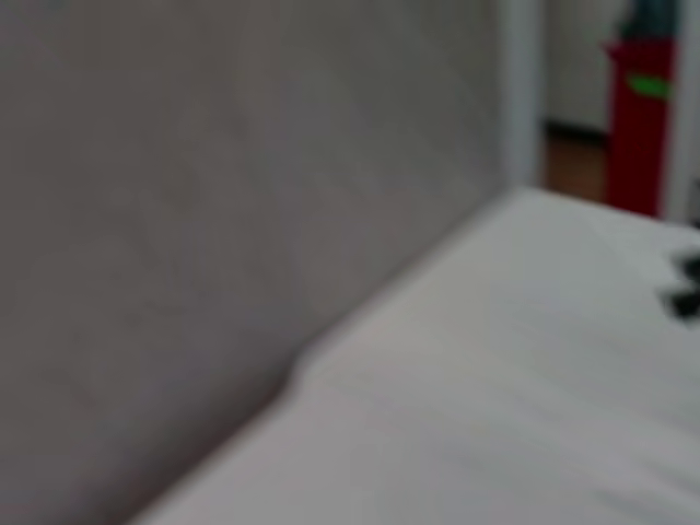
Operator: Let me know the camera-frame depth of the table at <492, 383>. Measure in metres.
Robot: around 0.629 metres
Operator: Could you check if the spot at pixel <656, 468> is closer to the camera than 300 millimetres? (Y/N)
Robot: N
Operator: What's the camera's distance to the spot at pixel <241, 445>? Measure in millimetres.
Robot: around 605 millimetres
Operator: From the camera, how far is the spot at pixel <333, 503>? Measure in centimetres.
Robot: around 54.1 centimetres
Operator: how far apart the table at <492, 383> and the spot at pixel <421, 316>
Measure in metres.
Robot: around 0.122 metres
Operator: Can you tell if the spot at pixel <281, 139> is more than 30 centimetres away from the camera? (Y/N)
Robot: Y
